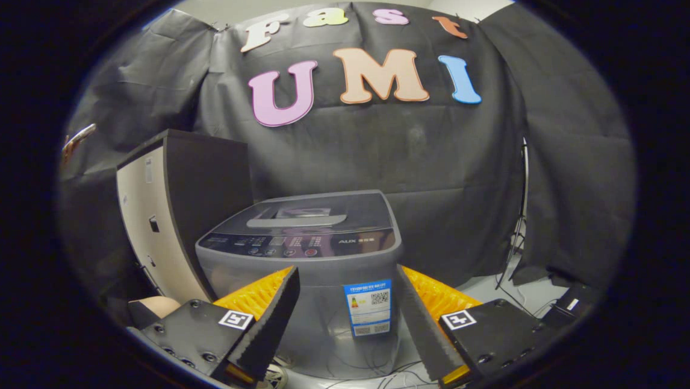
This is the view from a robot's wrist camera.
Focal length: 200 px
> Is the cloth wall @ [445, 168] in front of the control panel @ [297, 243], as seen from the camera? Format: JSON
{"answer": false}
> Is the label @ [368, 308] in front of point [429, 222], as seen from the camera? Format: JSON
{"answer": true}
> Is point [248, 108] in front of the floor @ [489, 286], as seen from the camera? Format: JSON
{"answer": true}
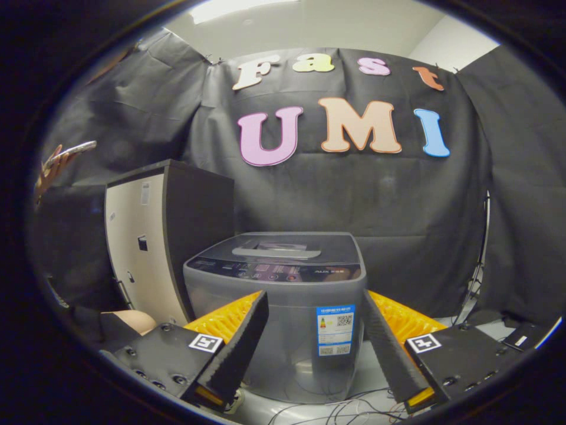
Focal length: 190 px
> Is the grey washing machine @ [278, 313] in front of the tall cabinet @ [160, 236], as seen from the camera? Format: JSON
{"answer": true}
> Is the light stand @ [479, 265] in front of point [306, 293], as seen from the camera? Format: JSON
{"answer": false}
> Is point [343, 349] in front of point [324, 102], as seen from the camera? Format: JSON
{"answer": true}
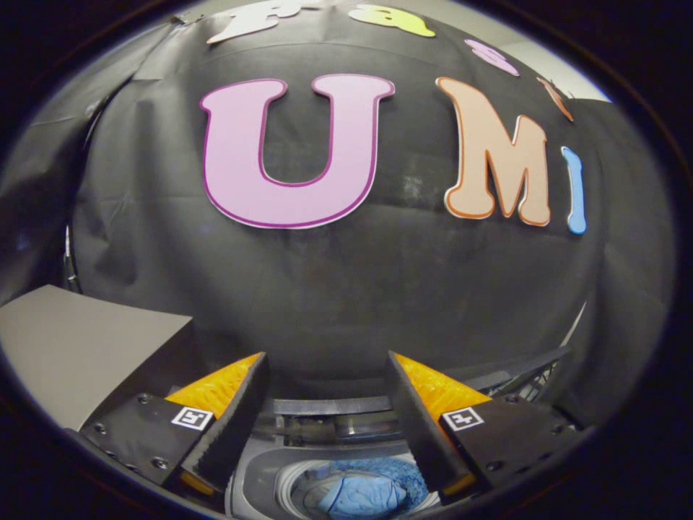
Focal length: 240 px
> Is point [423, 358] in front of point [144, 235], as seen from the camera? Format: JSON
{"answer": false}
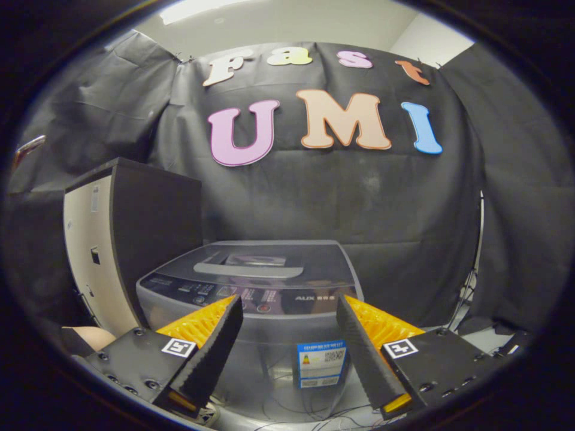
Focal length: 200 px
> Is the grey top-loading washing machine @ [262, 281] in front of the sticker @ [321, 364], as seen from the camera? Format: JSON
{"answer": false}
